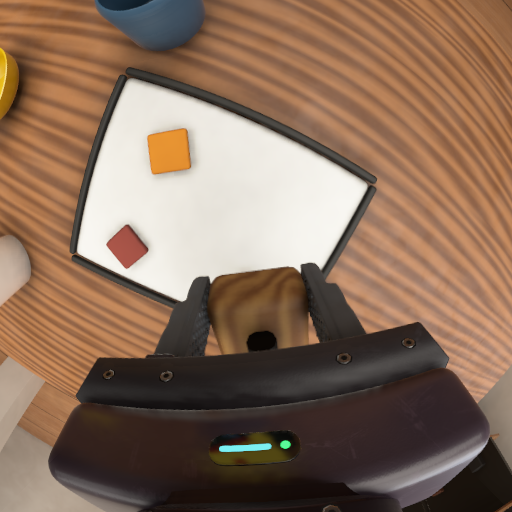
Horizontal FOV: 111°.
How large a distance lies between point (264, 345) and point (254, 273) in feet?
0.138

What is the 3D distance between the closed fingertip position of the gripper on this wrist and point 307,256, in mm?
111

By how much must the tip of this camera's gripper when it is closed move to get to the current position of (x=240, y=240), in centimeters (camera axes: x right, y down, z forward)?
(-1.5, -3.2, 8.9)

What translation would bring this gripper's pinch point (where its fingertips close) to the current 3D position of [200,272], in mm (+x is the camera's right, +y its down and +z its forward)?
(-57, -1, 100)

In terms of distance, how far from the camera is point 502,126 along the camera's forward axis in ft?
0.689

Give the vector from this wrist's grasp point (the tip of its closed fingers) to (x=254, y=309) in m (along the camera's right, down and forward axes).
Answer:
(-0.001, 0.010, -0.033)

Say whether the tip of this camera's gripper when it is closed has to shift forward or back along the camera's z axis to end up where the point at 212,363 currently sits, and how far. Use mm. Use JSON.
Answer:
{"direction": "back", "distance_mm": 92}

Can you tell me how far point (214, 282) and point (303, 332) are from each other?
5.8 centimetres

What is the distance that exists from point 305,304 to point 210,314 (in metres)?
0.049

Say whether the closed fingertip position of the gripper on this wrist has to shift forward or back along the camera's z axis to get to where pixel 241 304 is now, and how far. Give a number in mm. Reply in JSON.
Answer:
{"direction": "back", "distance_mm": 32}

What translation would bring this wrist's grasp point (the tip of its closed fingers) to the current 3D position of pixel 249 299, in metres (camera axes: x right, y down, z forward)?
(-0.004, 0.005, -0.031)

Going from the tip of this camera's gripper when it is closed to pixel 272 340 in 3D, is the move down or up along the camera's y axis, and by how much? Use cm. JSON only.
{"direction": "down", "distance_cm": 2.6}

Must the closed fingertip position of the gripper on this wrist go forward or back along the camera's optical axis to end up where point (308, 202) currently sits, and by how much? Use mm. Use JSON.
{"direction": "forward", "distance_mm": 76}

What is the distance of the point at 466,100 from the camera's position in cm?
20.3

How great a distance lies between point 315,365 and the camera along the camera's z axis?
0.066 metres

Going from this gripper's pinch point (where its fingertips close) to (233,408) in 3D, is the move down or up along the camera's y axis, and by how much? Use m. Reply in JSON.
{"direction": "down", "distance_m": 0.021}

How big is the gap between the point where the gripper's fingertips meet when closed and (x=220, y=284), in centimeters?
2.7

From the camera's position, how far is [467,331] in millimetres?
331

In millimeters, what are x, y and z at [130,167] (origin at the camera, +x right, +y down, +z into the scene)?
(-120, -84, 222)

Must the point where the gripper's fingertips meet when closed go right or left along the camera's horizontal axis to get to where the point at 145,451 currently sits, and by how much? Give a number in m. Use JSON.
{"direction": "left", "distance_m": 0.025}
